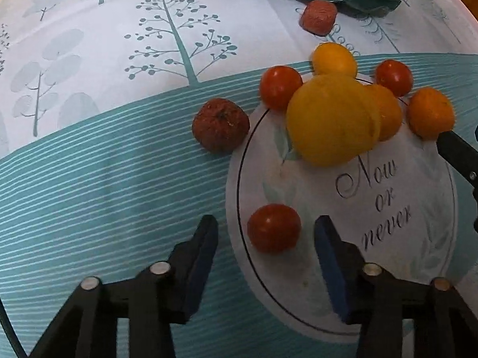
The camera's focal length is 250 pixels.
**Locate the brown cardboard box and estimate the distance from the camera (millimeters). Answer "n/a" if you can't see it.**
n/a

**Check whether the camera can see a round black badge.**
no

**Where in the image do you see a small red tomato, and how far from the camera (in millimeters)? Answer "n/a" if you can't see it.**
(273, 228), 119mm

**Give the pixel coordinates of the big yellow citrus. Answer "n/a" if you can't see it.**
(330, 121)

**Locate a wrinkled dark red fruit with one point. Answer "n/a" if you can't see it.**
(221, 125)

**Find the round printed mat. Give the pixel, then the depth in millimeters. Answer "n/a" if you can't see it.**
(385, 209), 158mm

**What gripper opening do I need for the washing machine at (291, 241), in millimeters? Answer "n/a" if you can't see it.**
n/a

